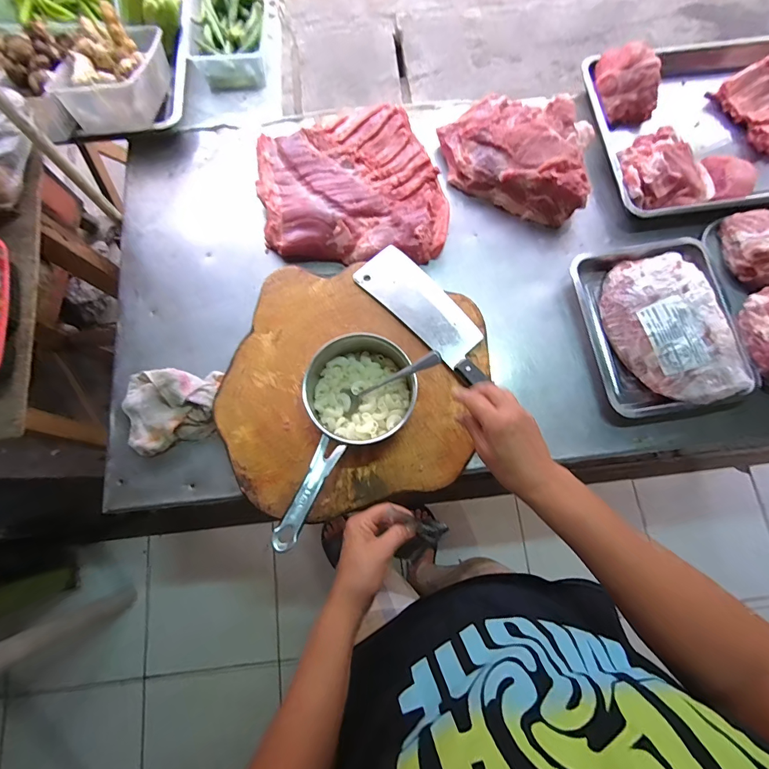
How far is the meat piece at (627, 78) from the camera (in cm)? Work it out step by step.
Opposite edges: (627, 43), (627, 125)
True span ≈ 16.8 cm
Span in the image = 125 - 43 = 82 px
Focal length ≈ 390 px
Distance = focal length · true span / span in the image = 390 · 16.8 / 82 = 79.9 cm
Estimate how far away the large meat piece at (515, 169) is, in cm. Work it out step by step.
Opposite edges: (437, 136), (593, 136)
True span ≈ 30.2 cm
Span in the image = 593 - 437 = 156 px
Distance = focal length · true span / span in the image = 390 · 30.2 / 156 = 75.5 cm
